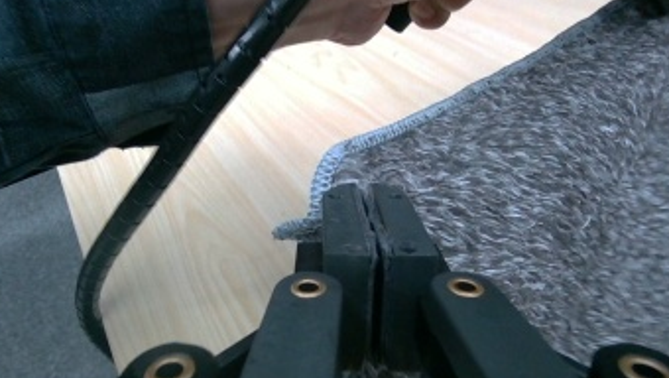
The camera's distance to the spot at pixel (272,221) comes out to 27 centimeters.
In this image, the spot at pixel (211,247) is behind the spot at pixel (394,341) by roughly 18 centimeters.
The spot at pixel (321,138) is at a depth of 32 centimeters.
The camera sees the spot at pixel (109,186) at a depth of 31 centimeters.
Of the spot at pixel (463,225) and the spot at pixel (270,123), the one nearer the lens is the spot at pixel (463,225).
